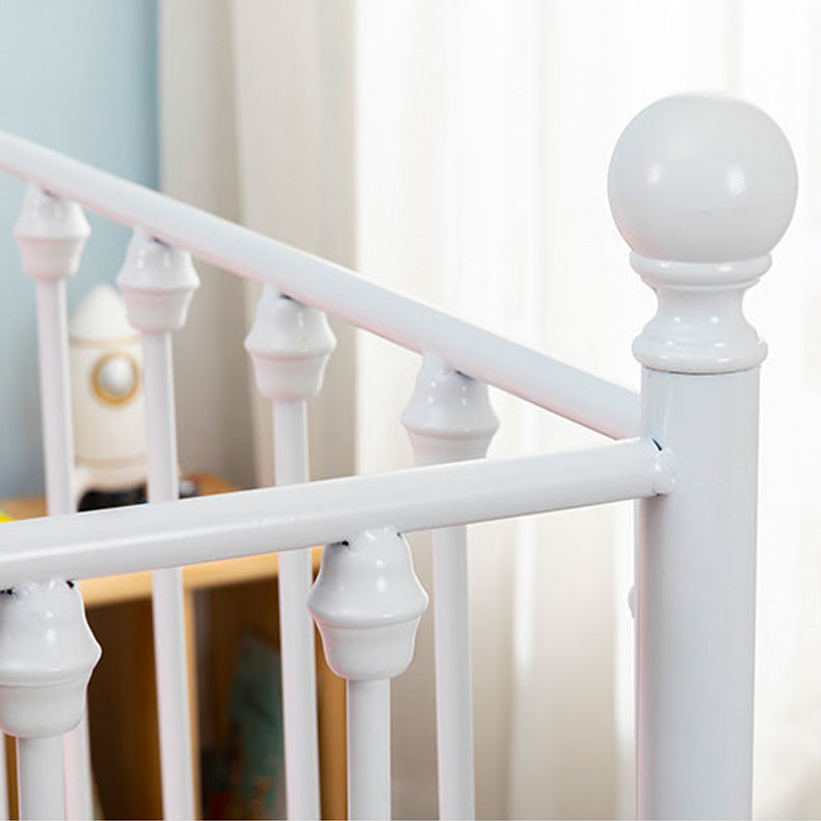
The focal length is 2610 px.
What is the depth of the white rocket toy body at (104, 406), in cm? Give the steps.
Edges: (102, 284), (112, 492)
Real size: about 15.4 cm
Apparent size = sqrt((112 - 102)^2 + (492 - 284)^2) = 208 px
Depth = focal length * real size / apparent size = 2610 * 15.4 / 208 = 193.2 cm
